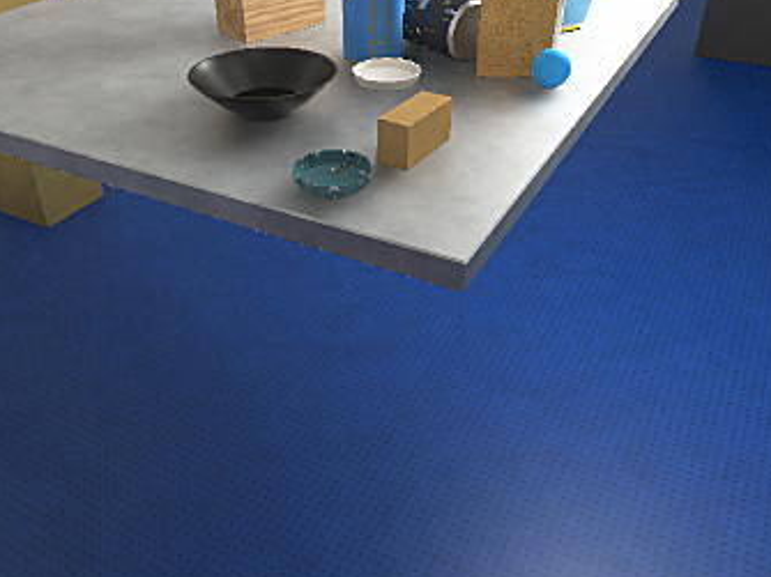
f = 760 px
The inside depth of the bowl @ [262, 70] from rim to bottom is 1.3 in.
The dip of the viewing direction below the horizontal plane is 36 deg.
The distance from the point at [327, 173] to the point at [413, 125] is 3.4 in.
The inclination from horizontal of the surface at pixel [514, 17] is 90 deg.
